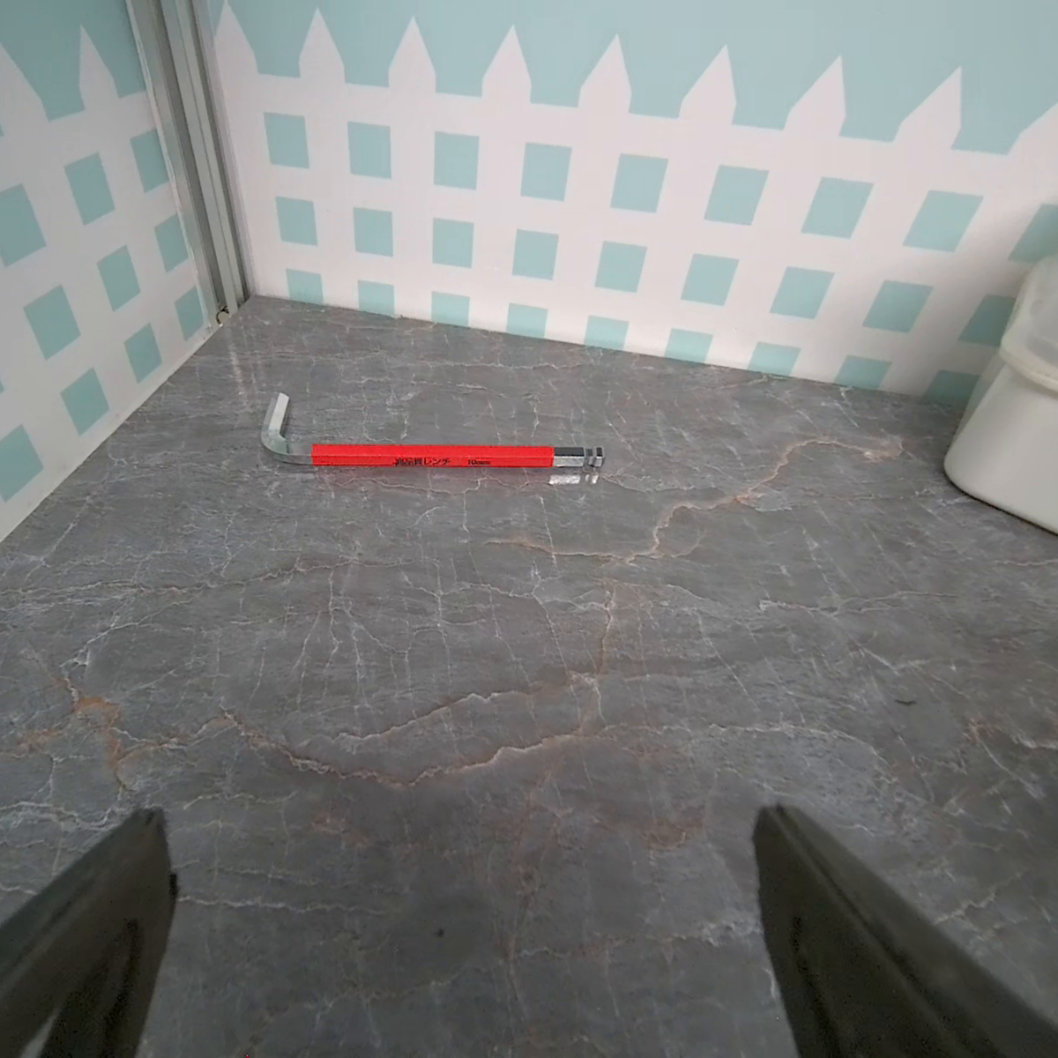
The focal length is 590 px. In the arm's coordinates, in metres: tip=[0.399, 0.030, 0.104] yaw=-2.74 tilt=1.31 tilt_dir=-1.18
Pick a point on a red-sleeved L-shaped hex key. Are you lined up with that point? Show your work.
Red-sleeved L-shaped hex key: at (309, 453)
Going straight down, the gripper lands at: (441, 1000)
Error right in the image: about -0.070 m
Error up in the image: about 0.210 m
Image right, in the arm's axes = (cos(yaw), sin(yaw)) = (cos(-2.74), sin(-2.74)) = (-0.920, -0.391)
Image up, in the arm's axes = (-sin(yaw), cos(yaw)) = (0.391, -0.920)
Move = error right * image right + error up * image up = -0.070 * (-0.920, -0.391) + 0.210 * (0.391, -0.920) = (0.147, -0.166) m
New position = tip + move = (0.399, 0.030) + (0.147, -0.166) = (0.546, -0.136) m
Distance to move = sqrt(0.147^2 + (-0.166)^2) = 0.222 m
Lined up (within 0.02 m)? 0.222 >= 0.02, so no
